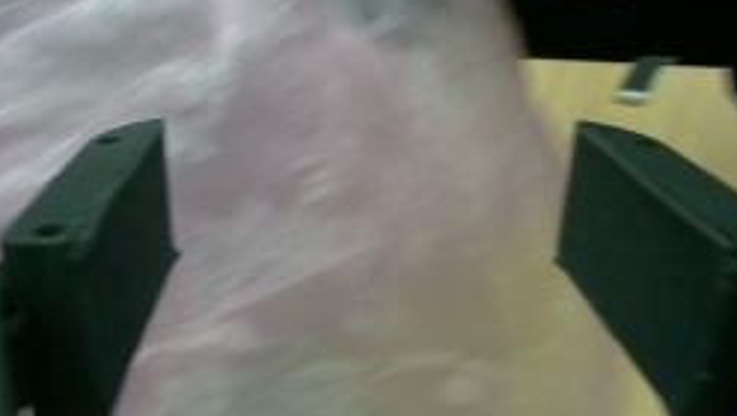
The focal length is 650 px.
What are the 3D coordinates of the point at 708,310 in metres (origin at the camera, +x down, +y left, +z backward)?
(0.011, -0.037, -0.074)

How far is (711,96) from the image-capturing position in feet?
1.575

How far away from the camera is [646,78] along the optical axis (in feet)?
1.673

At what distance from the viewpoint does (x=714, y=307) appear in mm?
74

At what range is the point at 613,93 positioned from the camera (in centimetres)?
50.3

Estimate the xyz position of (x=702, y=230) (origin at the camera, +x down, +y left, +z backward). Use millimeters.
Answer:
(2, -37, -75)

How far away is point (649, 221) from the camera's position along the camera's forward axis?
0.276 feet

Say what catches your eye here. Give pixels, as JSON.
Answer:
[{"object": "film", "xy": [337, 173]}]

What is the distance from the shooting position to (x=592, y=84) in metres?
0.516

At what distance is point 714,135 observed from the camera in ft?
1.481

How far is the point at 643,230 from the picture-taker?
86 millimetres
